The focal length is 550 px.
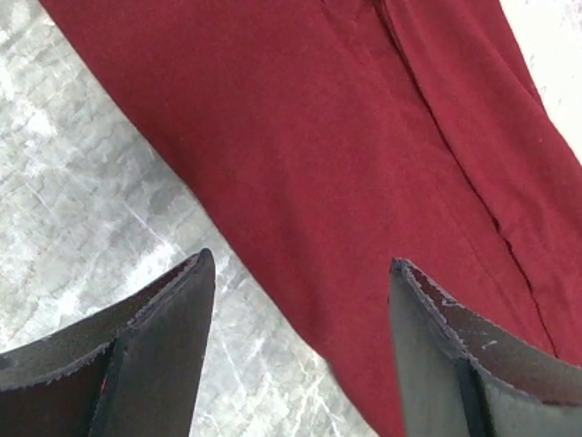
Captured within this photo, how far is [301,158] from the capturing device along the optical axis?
0.28 m

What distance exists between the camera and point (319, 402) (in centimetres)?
29.4

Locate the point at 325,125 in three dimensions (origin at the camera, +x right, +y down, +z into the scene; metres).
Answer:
(0.018, -0.050, 0.290)

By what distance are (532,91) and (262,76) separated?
199 mm

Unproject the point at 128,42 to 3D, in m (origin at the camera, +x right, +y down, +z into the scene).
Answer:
(-0.073, -0.078, 0.246)

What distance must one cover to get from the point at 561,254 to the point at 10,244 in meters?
0.34

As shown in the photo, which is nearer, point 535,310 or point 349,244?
point 349,244

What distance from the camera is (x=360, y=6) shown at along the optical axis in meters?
0.30

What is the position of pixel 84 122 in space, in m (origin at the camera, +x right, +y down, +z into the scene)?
(-0.089, -0.041, 0.239)

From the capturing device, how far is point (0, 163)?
224 millimetres

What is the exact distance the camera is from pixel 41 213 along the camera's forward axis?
0.23m

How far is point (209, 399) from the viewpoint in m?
0.27

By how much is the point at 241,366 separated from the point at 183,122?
0.397ft

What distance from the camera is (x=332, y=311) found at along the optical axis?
0.29 meters

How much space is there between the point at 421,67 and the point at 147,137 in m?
0.17

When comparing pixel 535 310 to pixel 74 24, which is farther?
pixel 535 310

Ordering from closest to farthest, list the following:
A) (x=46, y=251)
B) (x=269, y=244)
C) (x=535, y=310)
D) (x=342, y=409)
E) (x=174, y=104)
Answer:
(x=46, y=251)
(x=174, y=104)
(x=269, y=244)
(x=342, y=409)
(x=535, y=310)

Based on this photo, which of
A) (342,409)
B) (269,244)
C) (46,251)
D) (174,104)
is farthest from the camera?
(342,409)

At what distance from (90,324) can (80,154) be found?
0.16 m

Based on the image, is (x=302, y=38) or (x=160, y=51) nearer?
(x=160, y=51)

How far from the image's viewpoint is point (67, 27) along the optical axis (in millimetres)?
234

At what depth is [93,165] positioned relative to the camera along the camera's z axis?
9.47 inches

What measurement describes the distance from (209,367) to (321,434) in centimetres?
7.6
